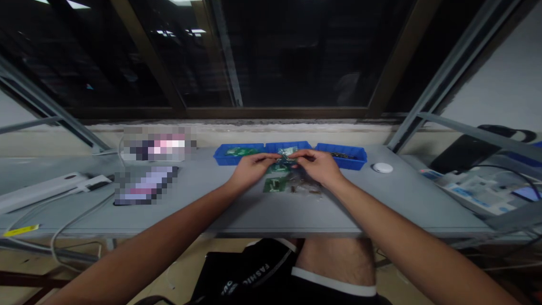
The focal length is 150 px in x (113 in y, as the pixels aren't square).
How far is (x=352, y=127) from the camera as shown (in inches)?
22.30

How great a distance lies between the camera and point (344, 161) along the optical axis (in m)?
0.417

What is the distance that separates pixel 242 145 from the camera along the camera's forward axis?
530mm

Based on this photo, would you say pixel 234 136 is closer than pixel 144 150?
No

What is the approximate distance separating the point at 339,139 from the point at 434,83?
0.316 metres

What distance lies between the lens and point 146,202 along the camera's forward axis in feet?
1.331

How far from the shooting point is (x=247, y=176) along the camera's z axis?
1.041ft

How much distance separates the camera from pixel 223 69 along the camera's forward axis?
50.5cm

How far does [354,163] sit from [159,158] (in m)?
0.610

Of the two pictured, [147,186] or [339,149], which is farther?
[339,149]

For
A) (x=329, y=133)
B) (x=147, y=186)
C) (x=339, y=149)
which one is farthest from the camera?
(x=329, y=133)

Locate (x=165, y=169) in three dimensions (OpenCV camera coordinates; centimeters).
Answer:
(-30.0, 6.4, 44.9)

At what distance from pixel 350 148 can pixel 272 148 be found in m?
0.261

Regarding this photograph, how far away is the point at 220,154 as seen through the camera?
47.9 centimetres

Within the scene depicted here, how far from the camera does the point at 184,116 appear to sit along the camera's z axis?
620mm

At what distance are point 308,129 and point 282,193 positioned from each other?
0.358 metres

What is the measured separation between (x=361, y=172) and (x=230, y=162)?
386 millimetres

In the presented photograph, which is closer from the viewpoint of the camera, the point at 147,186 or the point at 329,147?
the point at 147,186

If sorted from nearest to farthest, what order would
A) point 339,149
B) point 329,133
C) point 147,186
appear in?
point 147,186 → point 339,149 → point 329,133

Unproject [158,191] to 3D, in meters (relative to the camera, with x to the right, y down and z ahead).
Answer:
(-0.312, 0.145, 0.432)

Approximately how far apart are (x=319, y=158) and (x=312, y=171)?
0.045 meters

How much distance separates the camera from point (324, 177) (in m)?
0.304

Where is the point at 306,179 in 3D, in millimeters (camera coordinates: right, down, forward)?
(98, 96, 393)
